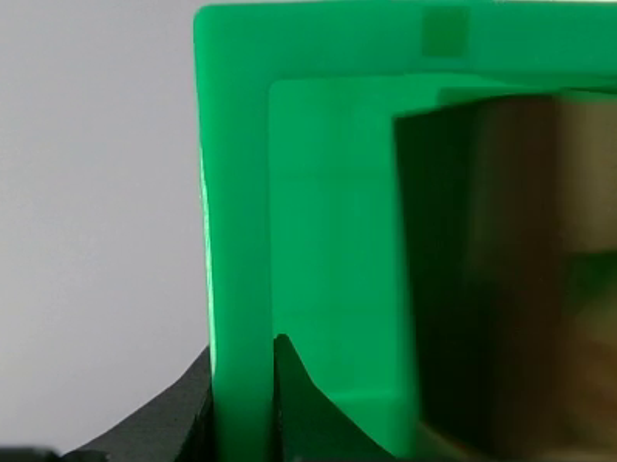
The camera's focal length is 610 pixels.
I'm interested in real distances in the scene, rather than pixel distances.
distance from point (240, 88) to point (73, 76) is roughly 47 centimeters
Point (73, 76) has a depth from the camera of 50 centimeters.
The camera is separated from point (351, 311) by 20 centimeters.
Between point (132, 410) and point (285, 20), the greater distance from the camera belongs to point (132, 410).
